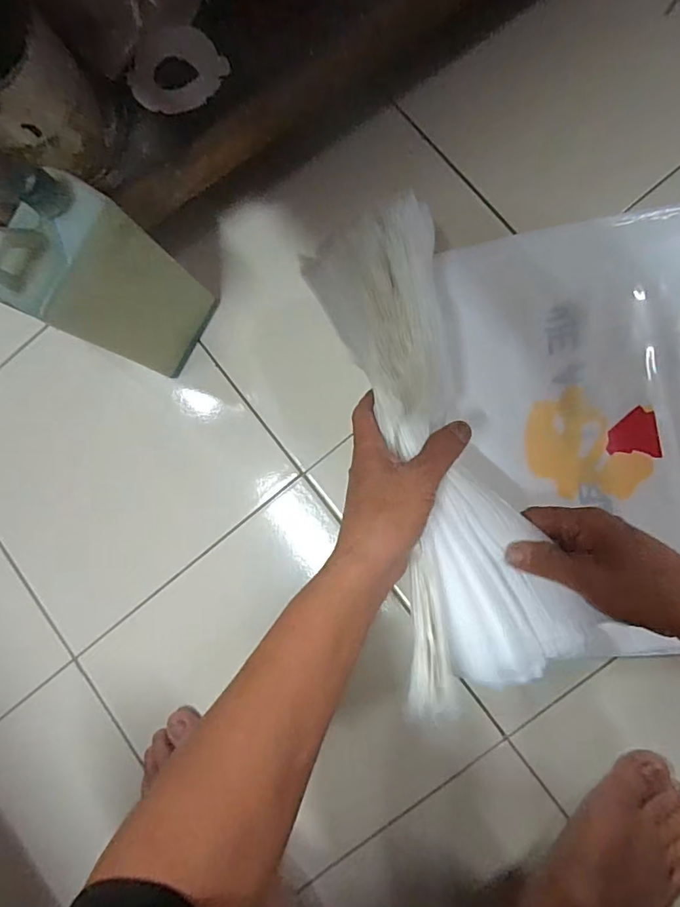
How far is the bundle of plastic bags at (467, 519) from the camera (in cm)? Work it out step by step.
Endpoints: (334, 242), (525, 683)
Actual span ≈ 34.5 cm
Span in the image = √((525 − 334)² + (683 − 242)²) = 481 px
Focal length ≈ 520 px
Depth = focal length × actual span ÷ span in the image = 520 × 34.5 ÷ 481 = 37.3 cm
